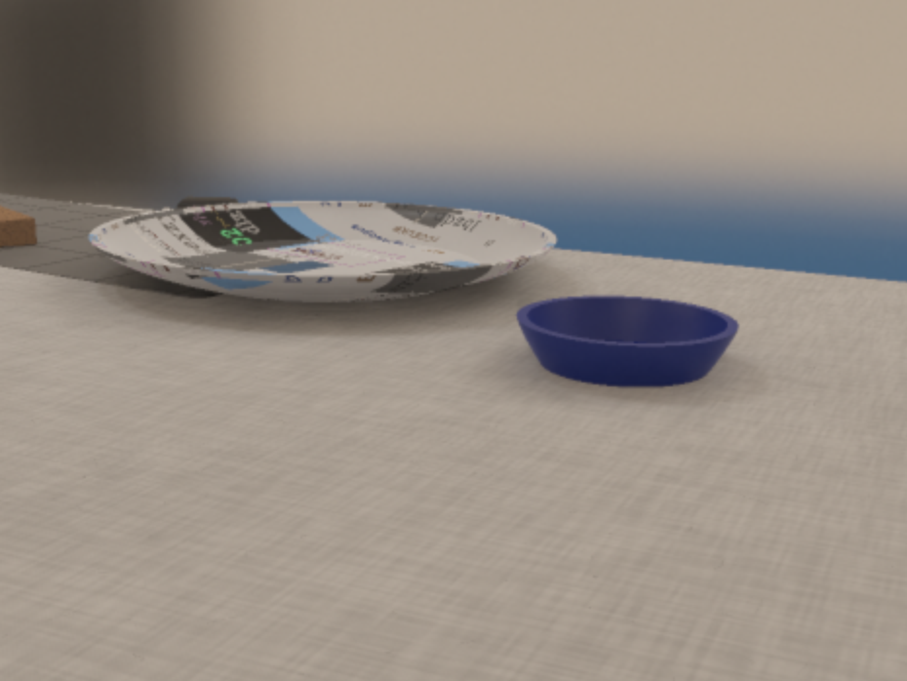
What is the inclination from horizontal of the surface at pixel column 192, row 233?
23°.
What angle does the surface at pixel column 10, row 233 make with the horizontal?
90°.
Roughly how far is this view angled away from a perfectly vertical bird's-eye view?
76°.
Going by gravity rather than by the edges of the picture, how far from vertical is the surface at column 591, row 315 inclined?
28°.
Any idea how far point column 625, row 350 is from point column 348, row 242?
34.7 cm.
